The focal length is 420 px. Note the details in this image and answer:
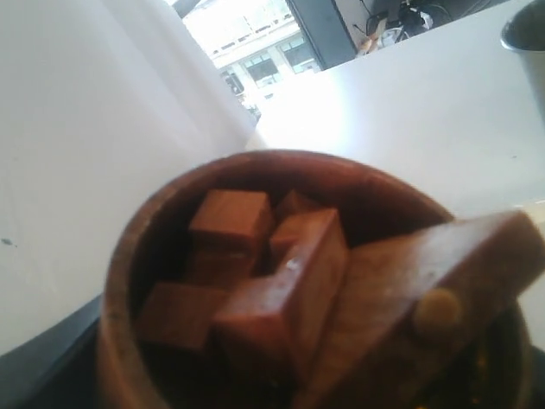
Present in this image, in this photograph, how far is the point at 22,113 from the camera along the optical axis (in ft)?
1.520

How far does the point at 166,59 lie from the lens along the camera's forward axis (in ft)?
2.068

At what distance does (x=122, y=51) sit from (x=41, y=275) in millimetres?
303

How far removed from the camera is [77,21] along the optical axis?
519 millimetres

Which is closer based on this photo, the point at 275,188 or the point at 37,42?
the point at 275,188

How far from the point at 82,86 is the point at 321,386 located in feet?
1.776

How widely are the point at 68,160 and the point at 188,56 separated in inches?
10.60

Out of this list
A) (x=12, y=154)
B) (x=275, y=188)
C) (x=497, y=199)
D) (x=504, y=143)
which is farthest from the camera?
(x=12, y=154)

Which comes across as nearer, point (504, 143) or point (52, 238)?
point (504, 143)

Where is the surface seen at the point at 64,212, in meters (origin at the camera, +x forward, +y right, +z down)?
(0.496, -0.240, 0.009)

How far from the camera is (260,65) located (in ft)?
8.001

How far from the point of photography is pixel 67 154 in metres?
0.502

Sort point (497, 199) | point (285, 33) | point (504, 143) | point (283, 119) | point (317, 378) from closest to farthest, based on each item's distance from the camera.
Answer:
point (317, 378)
point (497, 199)
point (504, 143)
point (283, 119)
point (285, 33)

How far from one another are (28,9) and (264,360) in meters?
0.543

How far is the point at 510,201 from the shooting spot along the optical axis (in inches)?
13.92

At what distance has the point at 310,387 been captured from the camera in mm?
67

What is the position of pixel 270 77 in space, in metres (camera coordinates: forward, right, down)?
(2.470, -0.010, -0.746)

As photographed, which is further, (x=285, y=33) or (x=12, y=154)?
(x=285, y=33)

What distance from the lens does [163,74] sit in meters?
0.624

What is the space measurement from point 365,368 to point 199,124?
64.0 cm

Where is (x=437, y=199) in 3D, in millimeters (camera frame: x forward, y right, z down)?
(399, 154, -5)

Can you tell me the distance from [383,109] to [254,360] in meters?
0.531

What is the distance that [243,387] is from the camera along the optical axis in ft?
0.220
